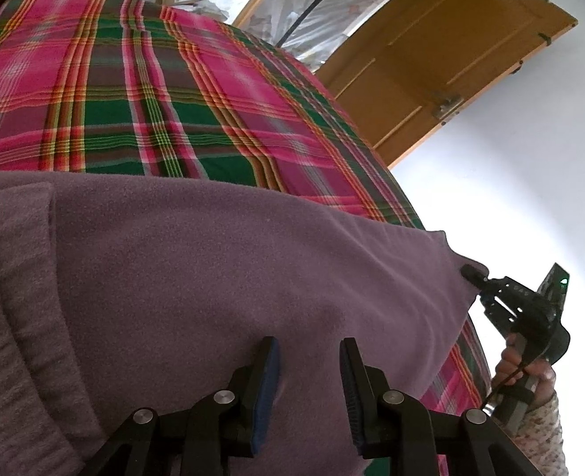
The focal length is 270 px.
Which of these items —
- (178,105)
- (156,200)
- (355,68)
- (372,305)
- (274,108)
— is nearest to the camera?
(156,200)

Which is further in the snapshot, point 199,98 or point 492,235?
point 492,235

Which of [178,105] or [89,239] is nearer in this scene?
[89,239]

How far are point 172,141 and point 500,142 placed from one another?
4.924 feet

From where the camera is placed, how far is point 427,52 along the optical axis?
3.642 ft

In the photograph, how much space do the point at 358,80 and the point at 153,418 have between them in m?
1.815

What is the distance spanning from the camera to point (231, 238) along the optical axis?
13.5 centimetres

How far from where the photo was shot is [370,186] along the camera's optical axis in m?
0.325

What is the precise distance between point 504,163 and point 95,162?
1.531 metres

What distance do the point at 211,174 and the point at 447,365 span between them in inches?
10.42

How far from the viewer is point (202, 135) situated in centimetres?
19.1

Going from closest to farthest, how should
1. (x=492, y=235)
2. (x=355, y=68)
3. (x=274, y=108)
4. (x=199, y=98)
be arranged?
(x=199, y=98), (x=274, y=108), (x=492, y=235), (x=355, y=68)

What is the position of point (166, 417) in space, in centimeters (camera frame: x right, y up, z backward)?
(-4.1, -5.4, -6.5)

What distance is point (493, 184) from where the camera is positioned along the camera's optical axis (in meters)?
1.098

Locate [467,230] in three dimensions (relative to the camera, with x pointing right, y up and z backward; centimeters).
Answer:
(90.8, 6.8, -122.5)

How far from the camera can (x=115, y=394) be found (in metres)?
0.070

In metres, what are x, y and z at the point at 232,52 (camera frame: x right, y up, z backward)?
(-0.098, 0.295, -0.352)

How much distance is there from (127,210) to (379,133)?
4.849 ft

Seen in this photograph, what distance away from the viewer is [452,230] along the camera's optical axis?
4.230 feet

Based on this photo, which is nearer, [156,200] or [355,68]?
[156,200]

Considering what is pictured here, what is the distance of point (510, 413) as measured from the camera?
7.21 inches

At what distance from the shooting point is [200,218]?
128 mm

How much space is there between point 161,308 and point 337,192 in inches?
7.89
